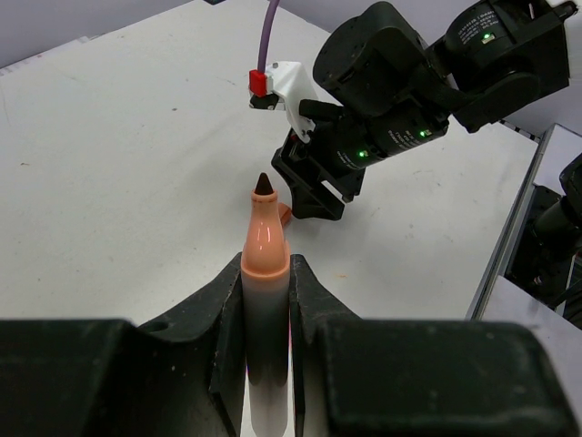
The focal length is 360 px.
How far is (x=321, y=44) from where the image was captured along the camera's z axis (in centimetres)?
69.6

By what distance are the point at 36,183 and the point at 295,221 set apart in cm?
31.4

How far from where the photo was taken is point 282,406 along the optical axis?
135 mm

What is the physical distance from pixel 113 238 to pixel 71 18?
0.429m

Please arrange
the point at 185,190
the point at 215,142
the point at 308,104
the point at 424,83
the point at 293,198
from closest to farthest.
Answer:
the point at 424,83
the point at 308,104
the point at 293,198
the point at 185,190
the point at 215,142

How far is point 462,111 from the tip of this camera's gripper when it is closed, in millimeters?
203

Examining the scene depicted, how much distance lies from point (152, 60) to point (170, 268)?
0.384 m

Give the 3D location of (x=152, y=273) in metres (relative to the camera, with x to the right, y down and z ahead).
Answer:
(-0.142, 0.056, 0.383)

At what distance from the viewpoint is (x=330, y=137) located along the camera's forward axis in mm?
346

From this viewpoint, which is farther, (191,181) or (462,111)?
(191,181)

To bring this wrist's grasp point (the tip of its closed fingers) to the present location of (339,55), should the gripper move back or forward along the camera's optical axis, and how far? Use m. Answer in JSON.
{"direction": "forward", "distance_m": 0.112}

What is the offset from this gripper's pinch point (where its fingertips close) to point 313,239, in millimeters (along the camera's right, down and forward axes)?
(41, 5, 290)

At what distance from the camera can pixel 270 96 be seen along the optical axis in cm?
32.6

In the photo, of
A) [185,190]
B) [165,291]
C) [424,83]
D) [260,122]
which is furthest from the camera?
[260,122]

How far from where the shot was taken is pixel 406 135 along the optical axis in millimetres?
300

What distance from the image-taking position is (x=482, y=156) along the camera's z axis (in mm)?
581

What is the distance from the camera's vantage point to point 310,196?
0.393 m

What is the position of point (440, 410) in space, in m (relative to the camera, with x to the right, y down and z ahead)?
(0.013, 0.016, 0.029)

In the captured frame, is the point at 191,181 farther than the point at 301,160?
Yes

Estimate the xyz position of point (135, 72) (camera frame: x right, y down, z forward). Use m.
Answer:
(-0.237, -0.237, 0.562)

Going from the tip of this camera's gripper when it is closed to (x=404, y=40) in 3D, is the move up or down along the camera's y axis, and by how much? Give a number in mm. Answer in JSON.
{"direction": "up", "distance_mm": 140}

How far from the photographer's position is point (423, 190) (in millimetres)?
515

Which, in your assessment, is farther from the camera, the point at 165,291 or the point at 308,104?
the point at 165,291

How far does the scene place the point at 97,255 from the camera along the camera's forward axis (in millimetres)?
384

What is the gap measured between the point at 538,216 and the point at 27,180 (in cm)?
66.7

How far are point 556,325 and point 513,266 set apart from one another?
0.081 m

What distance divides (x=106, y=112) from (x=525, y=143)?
0.686 metres
